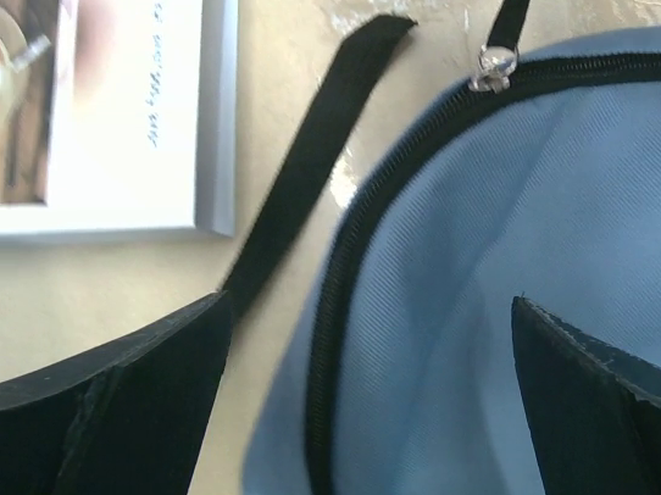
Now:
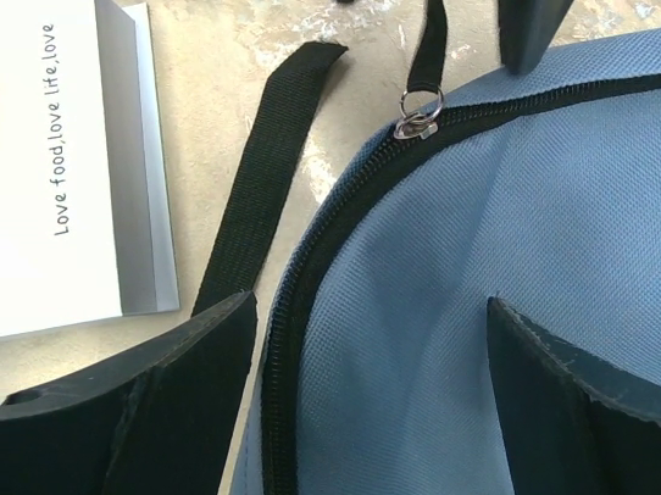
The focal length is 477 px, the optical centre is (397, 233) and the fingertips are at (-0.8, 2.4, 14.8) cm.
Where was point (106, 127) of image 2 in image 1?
[201, 56]
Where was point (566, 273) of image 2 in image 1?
[594, 236]
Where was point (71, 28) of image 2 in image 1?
out of view
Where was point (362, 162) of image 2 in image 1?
[436, 111]
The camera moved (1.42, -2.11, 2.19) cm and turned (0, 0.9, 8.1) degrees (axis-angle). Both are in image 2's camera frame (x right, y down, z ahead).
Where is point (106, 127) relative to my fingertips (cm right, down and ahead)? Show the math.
Same point in image 1: (201, 56)
Lens distortion: small
Without the rotation = (201, 56) rotated by (0, -0.9, -8.1) degrees = (169, 85)
Shift in x = 169 - 106 = 63 px
Pixels from centre = 169 - 397 = -228 px
Depth = (focal length * move right - pixels from centre * move ahead) / shift = (477 * 1.42 - (-228) * 2.19) / 63 = (677.34 - (-499.32)) / 63 = 1176.66 / 63 = 18.7 cm
Right of the camera = (x - centre x) * depth / focal length = (106 - 397) * 18.7 / 477 = -11.4 cm
Down from the camera = (y - centre y) * depth / focal length = (127 - 233) * 18.7 / 477 = -4.2 cm
From the fingertips = (right, down, depth) - fingertips = (-11.4, -4.2, 18.7) - (-0.8, 2.4, 14.8) = (-10.6, -6.6, 3.9) cm
Between the fingers? no
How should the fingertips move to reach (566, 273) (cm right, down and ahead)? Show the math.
Same point in image 1: (594, 236)
Lens distortion: small
Without the rotation = (594, 236) rotated by (0, -0.9, -8.1) degrees = (584, 209)
Shift in y = 209 - 273 = -64 px
Pixels from centre = 209 - 233 = -24 px
Depth = (focal length * move down - pixels from centre * move ahead) / shift = (477 * (-2.11) - (-24) * 2.19) / (-64) = (-1006.47 - (-52.56)) / (-64) = -953.91 / (-64) = 14.9 cm
Right of the camera = (x - centre x) * depth / focal length = (566 - 397) * 14.9 / 477 = 5.3 cm
Down from the camera = (y - centre y) * depth / focal length = (273 - 233) * 14.9 / 477 = 1.2 cm
From the fingertips = (right, down, depth) - fingertips = (5.3, 1.2, 14.9) - (-0.8, 2.4, 14.8) = (6.1, -1.2, 0.1) cm
Between the fingers? no
